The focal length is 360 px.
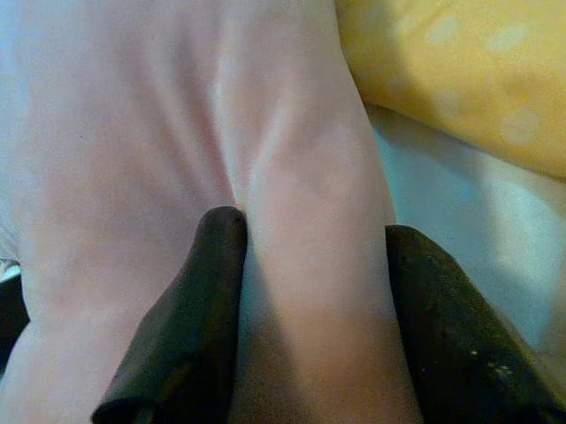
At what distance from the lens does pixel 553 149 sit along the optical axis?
11.1cm

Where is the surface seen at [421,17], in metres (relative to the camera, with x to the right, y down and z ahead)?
(0.057, -0.079, 0.148)

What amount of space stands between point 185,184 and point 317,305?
5.7cm

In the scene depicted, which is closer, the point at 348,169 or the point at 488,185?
the point at 348,169

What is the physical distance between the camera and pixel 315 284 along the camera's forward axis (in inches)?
2.92

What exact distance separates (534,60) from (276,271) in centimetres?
10.1

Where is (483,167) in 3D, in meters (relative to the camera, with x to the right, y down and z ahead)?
(0.077, -0.016, 0.138)

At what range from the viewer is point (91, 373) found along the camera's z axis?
0.302ft

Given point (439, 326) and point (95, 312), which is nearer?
point (439, 326)

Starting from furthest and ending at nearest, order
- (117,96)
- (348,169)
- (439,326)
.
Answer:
(117,96), (348,169), (439,326)

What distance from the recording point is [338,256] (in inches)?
3.07

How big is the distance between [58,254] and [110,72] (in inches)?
2.26

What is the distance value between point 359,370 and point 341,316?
10 mm

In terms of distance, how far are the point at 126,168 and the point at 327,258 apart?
67 millimetres

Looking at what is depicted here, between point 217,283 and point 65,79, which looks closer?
point 217,283

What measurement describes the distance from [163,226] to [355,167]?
0.057 metres

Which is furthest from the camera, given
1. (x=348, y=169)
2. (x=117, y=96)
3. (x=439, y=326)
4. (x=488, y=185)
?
(x=488, y=185)

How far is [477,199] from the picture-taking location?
13.5 centimetres

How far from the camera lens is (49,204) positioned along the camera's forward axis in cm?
11.1

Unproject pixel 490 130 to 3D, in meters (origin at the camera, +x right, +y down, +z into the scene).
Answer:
(0.074, -0.028, 0.127)

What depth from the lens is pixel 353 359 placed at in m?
0.069

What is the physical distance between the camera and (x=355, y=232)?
0.082m

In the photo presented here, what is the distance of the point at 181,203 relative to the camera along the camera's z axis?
107mm
